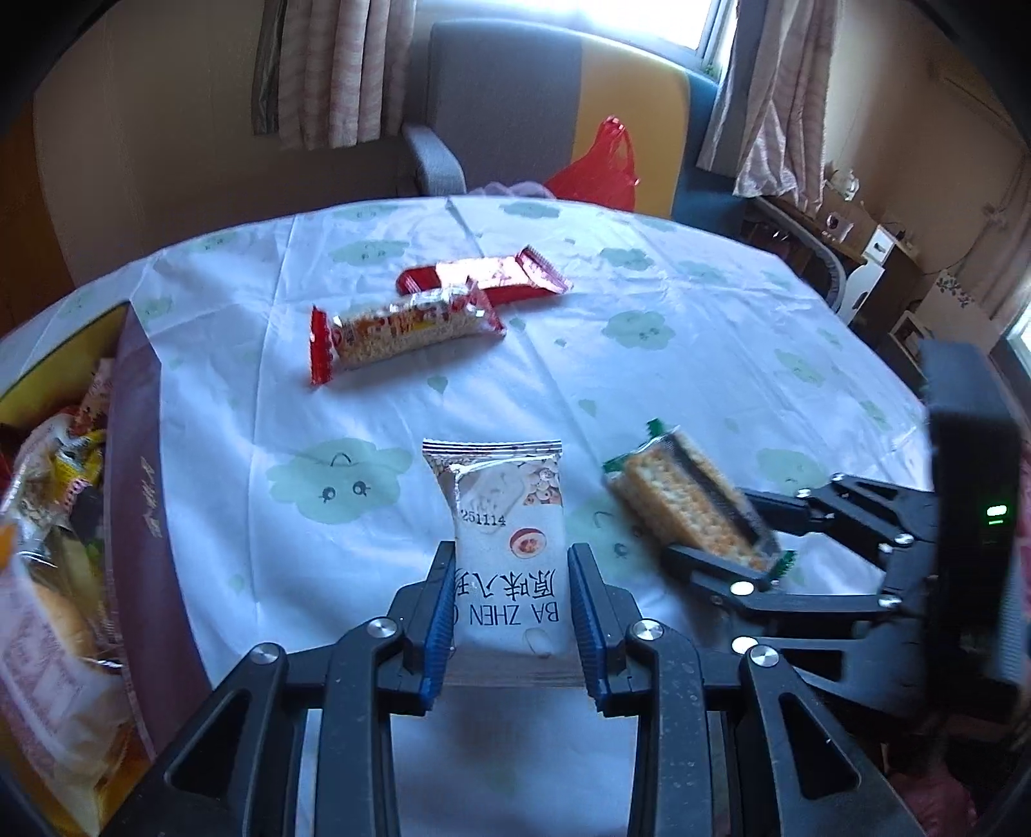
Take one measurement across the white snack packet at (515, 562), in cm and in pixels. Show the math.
True size ≈ 3.3 cm
Endpoints: (456, 567), (566, 558)
Apparent size = √((566 - 456)² + (567 - 558)²) = 110 px
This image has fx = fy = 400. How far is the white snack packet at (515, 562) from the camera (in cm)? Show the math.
Depth = focal length × true size / apparent size = 400 × 3.3 / 110 = 12.0 cm
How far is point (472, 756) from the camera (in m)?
0.108
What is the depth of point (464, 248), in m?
0.306
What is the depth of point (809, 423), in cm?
25.5
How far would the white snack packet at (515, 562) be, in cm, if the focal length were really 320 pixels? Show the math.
Depth = focal length × true size / apparent size = 320 × 3.3 / 110 = 9.6 cm
